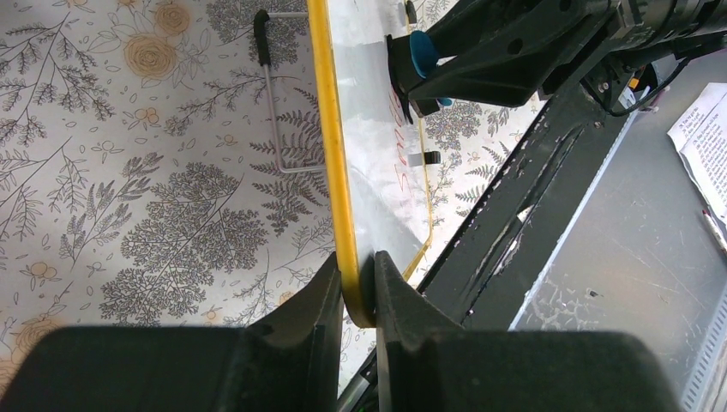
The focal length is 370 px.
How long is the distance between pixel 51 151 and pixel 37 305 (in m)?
0.12

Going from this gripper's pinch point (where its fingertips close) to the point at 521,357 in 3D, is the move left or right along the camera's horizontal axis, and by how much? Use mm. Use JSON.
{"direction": "right", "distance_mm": 16}

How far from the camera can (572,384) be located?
0.102ft

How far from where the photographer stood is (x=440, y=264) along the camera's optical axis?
0.41 metres

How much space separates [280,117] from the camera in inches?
13.89

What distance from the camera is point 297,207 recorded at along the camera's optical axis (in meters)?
0.35

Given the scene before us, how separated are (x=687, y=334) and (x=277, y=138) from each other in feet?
2.15

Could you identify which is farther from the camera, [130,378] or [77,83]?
[77,83]

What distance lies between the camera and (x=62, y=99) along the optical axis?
28.9cm

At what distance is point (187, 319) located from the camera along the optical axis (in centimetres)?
31.1

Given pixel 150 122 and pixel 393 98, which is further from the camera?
pixel 150 122

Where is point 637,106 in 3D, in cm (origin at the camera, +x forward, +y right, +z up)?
(54.6, 40.8, 15.3)

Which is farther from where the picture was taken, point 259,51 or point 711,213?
point 711,213

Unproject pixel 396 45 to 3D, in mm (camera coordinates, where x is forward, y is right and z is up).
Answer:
(231, 20, 102)

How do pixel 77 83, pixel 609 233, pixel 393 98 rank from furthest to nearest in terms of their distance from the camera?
1. pixel 609 233
2. pixel 77 83
3. pixel 393 98

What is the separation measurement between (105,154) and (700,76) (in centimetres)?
86.1

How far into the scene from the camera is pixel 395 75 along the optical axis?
234 millimetres

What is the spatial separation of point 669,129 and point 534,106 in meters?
0.28

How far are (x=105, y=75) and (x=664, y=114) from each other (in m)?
0.74

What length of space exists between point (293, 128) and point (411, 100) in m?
0.14

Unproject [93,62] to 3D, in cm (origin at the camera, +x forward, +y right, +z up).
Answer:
(29.8, -22.2, 12.0)

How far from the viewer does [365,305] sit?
0.12m

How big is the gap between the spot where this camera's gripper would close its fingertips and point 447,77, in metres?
0.14

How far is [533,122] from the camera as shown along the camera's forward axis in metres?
0.47

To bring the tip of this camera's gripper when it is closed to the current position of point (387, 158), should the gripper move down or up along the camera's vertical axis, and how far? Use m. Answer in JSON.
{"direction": "up", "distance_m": 0.046}

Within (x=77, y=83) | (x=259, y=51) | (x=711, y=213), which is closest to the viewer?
(x=77, y=83)

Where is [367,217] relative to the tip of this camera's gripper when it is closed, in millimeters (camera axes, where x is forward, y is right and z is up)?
(-12, 3, 17)
